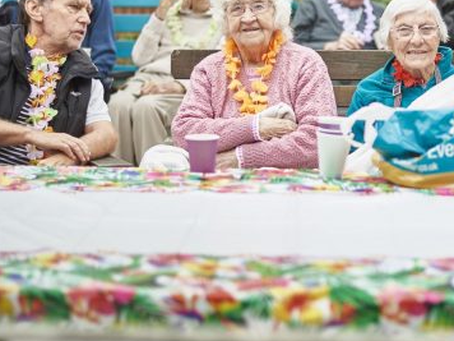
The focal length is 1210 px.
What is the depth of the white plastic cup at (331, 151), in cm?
339.8
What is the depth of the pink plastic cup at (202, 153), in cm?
339.1
